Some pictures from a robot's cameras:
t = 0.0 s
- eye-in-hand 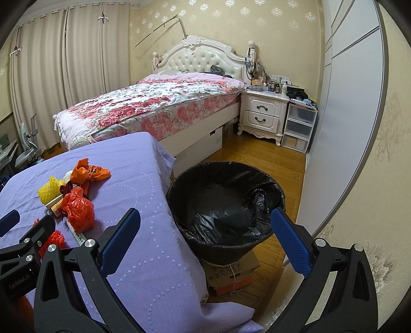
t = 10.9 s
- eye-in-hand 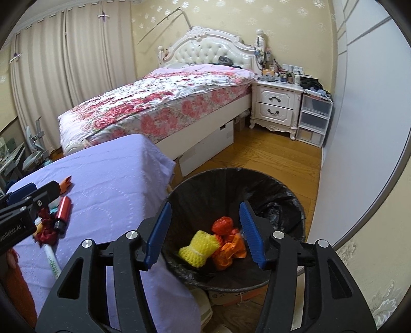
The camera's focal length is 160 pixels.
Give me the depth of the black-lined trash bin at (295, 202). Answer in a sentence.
The range from the camera to the black-lined trash bin at (295, 202) is 26.7 centimeters.

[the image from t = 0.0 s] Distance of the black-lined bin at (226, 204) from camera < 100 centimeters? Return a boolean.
true

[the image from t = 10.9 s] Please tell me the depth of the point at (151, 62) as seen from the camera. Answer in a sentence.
The z-distance from the camera to the point at (151, 62) is 256.1 centimeters.

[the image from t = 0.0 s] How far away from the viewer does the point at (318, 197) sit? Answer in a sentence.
Seen from the camera, the point at (318, 197) lies at a depth of 56.0 centimeters.

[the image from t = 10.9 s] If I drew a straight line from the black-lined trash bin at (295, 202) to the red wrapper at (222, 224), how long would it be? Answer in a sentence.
The distance of the black-lined trash bin at (295, 202) from the red wrapper at (222, 224) is about 16.3 centimeters.

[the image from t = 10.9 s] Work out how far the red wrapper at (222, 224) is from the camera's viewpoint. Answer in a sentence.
The camera depth at the red wrapper at (222, 224) is 33.4 centimeters.

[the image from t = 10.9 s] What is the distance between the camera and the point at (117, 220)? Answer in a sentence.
In camera coordinates, the point at (117, 220) has a depth of 18.3 centimeters.

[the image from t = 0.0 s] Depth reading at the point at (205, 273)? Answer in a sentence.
The z-distance from the camera to the point at (205, 273) is 41.7 centimeters.

